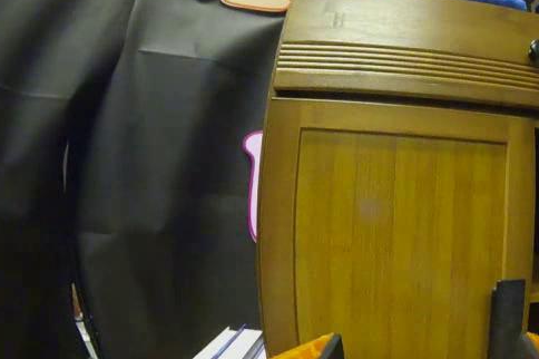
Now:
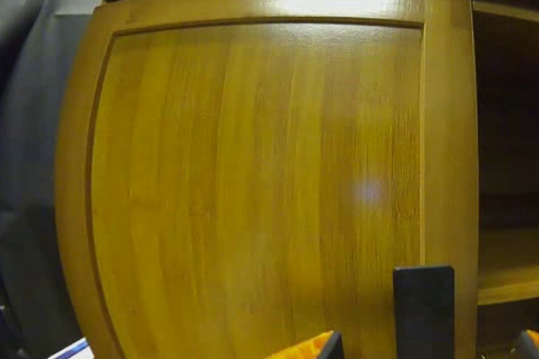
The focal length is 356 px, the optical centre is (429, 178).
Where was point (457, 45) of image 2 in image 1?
[526, 156]
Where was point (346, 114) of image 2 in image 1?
[467, 199]
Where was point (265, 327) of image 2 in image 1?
[413, 318]
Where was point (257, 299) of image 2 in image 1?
[412, 302]
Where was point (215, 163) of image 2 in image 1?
[392, 226]
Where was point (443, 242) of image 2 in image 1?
[514, 270]
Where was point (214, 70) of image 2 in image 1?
[387, 169]
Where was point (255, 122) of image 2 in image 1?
[416, 203]
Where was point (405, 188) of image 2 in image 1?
[497, 240]
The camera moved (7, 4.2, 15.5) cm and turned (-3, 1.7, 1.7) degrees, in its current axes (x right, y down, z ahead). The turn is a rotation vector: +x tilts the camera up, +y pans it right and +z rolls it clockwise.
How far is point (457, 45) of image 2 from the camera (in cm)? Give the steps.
Same point in image 1: (526, 156)
Lens distortion: too large to triangulate
Estimated depth ≈ 19.5 cm
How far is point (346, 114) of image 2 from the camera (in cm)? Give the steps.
Same point in image 1: (467, 199)
Lens distortion: too large to triangulate
Estimated depth ≈ 18.0 cm
